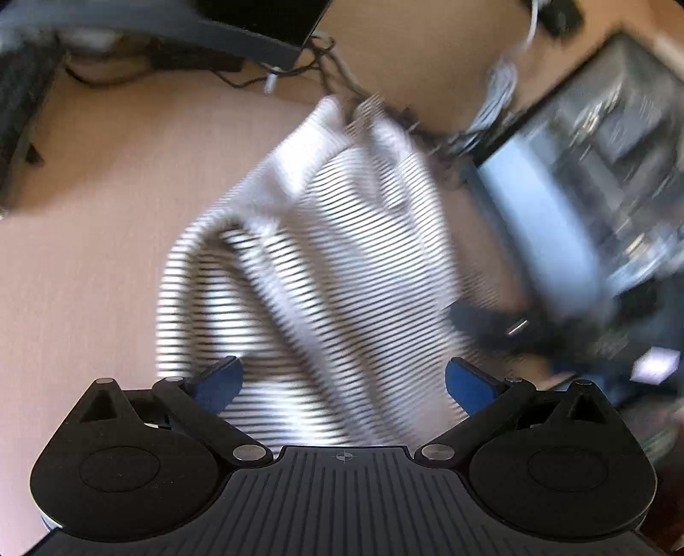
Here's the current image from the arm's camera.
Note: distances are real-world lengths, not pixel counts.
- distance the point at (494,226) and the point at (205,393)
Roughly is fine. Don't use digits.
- Forty-five centimetres
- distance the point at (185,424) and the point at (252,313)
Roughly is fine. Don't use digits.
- Ten centimetres
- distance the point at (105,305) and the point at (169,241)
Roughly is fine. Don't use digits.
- Six centimetres
